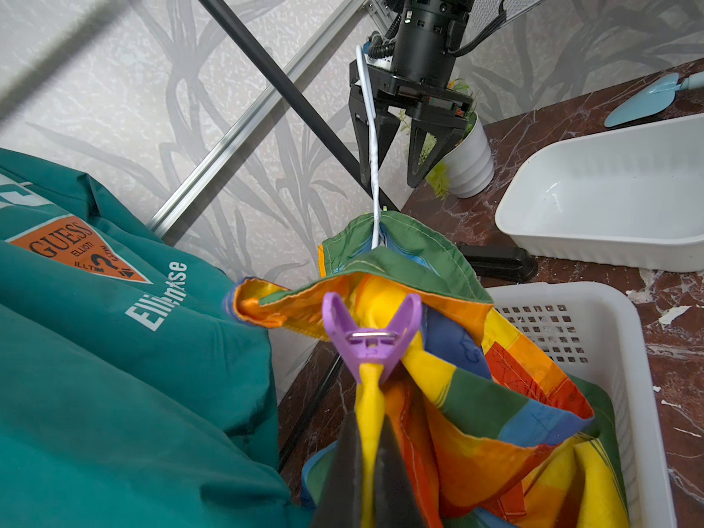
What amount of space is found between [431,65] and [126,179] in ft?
1.77

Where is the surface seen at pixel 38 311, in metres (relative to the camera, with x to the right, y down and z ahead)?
(-0.204, 0.029, 0.212)

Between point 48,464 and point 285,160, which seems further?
point 285,160

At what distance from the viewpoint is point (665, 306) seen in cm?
27.5

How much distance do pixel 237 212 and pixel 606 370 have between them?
62.9cm

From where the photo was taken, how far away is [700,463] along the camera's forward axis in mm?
210

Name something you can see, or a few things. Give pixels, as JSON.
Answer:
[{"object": "purple clothespin", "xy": [372, 338]}]

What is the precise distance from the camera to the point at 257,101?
1.919 ft

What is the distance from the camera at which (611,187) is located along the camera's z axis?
384 millimetres

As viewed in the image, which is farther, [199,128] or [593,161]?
[199,128]

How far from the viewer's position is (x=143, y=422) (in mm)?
156

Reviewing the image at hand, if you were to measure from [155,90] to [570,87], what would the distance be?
0.80m

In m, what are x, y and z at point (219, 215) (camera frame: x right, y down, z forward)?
(-0.262, -0.091, 0.615)

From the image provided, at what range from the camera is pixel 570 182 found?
432 mm

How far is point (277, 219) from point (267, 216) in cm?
2.3

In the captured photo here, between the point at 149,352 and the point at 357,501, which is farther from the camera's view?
the point at 149,352

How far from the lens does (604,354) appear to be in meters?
0.25

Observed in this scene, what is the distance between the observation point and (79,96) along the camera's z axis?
0.50 m
